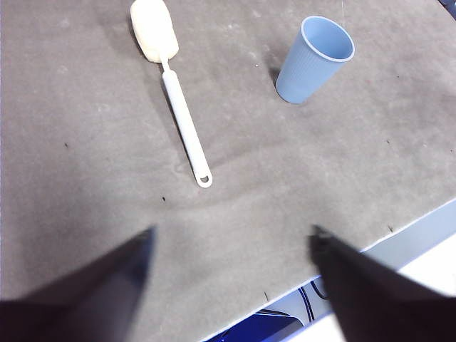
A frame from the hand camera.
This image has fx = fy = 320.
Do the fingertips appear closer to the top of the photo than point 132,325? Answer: yes
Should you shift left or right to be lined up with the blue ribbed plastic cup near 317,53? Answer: right
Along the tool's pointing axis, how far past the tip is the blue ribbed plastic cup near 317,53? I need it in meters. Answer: 0.326
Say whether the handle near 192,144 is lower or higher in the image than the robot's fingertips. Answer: higher
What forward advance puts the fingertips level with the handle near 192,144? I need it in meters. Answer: 0.268
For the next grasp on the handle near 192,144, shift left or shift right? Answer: left
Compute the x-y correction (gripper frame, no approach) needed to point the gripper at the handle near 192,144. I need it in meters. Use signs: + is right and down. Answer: -0.050, 0.035
